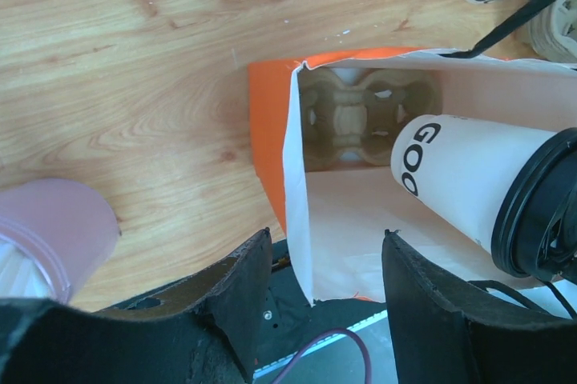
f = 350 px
Prompt: Does the black lid at pixel x=558, y=196 miss out on being the more distant of it and the pale pink cup at pixel x=50, y=215 from the lens?
Response: yes

Prompt: To centre the pale pink cup at pixel x=50, y=215, which direction would be counterproductive to pan, left or right?
Response: right

Prompt: Considering only the black lid at pixel x=558, y=196 and the pale pink cup at pixel x=50, y=215, is the pale pink cup at pixel x=50, y=215 in the foreground or the background?
Response: the background

Prompt: If the aim is to nudge the black lid at pixel x=558, y=196 so it ends up nearer the pale pink cup at pixel x=50, y=215, should the gripper contact the black lid at pixel x=558, y=196 on its right or left side from the camera's perspective?
Response: right

